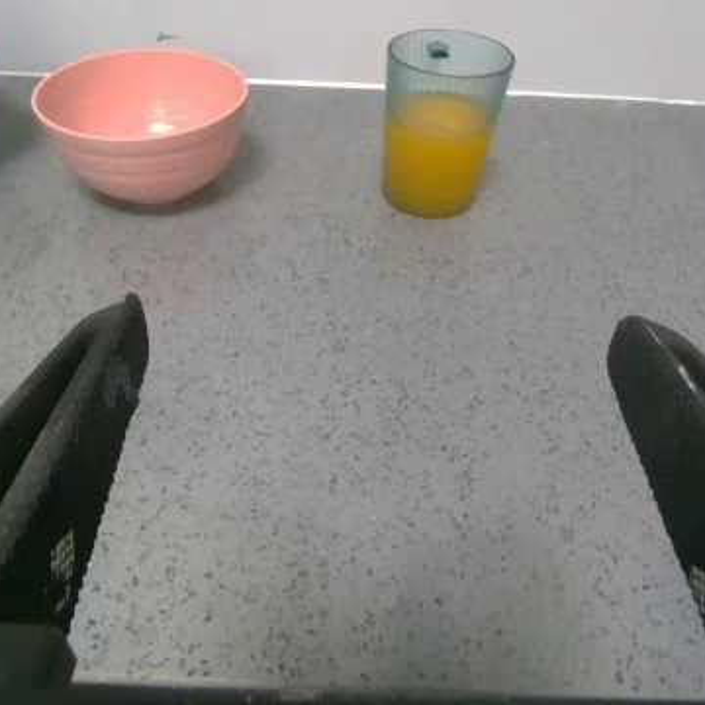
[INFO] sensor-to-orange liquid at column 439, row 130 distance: 41.8 centimeters
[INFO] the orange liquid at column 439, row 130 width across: 6.8 centimeters
